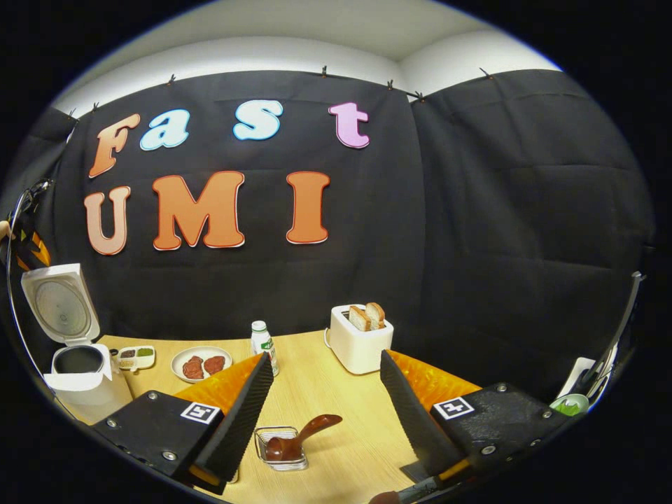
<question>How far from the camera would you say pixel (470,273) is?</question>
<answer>79.9 centimetres</answer>
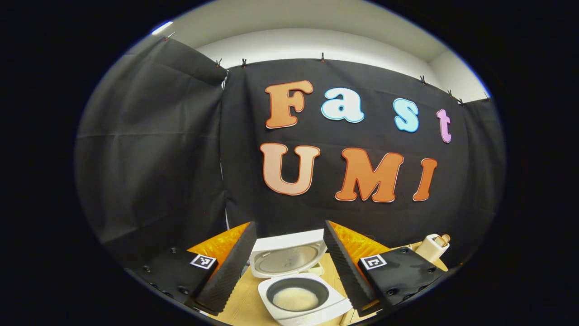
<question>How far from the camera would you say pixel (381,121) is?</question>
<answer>63.1 centimetres</answer>
